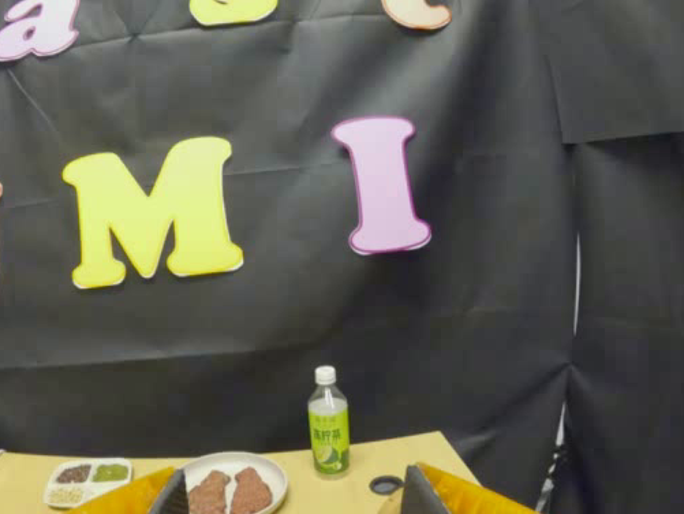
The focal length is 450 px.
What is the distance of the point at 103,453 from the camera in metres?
0.750

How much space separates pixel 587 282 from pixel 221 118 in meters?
0.885

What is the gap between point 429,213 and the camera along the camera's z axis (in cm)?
87.7

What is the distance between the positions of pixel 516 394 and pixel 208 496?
71.9 centimetres

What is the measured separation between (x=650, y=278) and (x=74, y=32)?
1.350m

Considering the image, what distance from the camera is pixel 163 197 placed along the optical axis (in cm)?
79.9

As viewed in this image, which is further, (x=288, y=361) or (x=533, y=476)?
(x=533, y=476)

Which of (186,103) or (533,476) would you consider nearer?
(186,103)

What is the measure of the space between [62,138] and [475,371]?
1.048 meters

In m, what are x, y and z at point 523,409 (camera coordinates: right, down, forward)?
(0.449, 0.394, 0.926)

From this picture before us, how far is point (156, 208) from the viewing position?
797 mm

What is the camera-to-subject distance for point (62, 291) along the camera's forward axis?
2.449ft

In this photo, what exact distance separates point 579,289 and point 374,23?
0.821 metres

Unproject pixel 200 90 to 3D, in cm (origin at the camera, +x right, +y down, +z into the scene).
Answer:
(-27.6, -39.6, 81.0)

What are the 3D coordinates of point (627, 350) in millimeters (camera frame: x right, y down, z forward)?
(620, 199, 767)

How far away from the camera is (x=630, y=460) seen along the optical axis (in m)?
0.702

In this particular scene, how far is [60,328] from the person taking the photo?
0.743 meters

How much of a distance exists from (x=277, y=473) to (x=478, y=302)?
0.558 metres

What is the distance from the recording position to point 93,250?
0.767 metres

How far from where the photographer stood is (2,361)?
0.701 meters
